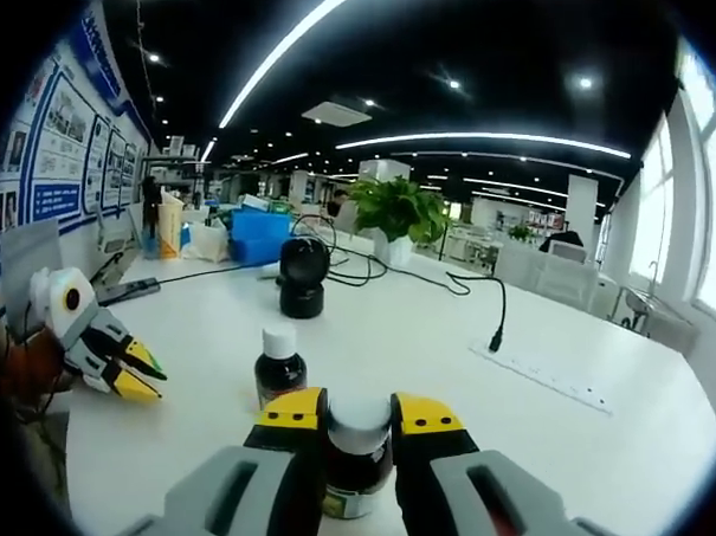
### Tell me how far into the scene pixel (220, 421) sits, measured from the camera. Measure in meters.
Approximately 0.182m.

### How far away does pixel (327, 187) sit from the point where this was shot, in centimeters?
Maybe 526.4cm.

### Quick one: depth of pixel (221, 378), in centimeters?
It's about 24.3cm away.

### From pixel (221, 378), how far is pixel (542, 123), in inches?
About 165.1in, straight-line.

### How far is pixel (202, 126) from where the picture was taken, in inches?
It's about 174.0in away.

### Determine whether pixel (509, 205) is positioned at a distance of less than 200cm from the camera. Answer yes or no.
No.

